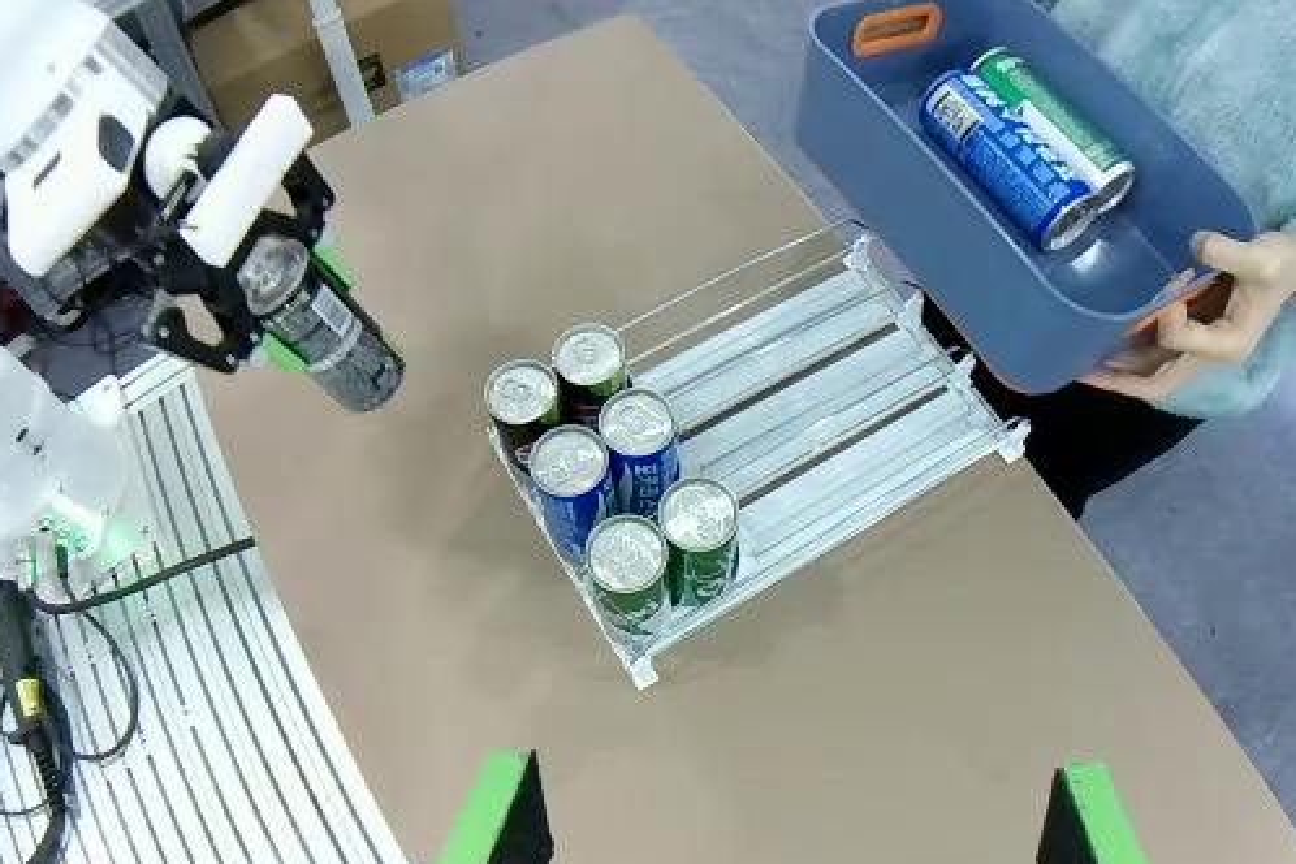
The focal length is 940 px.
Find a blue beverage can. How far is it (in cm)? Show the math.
Position in the image: (568, 456)
Edge pixels: (541, 500), (613, 491)
Size in the image = √((613 - 541)² + (500 - 491)²) = 73 px
Real size ≈ 4.8 cm
Distance = focal length · real size / size in the image = 940 · 4.8 / 73 = 61.8 cm
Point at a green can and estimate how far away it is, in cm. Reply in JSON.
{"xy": [1060, 126], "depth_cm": 57.0}
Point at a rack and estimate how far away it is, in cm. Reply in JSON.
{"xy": [813, 394], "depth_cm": 78.8}
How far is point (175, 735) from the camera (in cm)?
75.6
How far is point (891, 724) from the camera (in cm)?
68.9
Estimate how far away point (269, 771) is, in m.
0.757
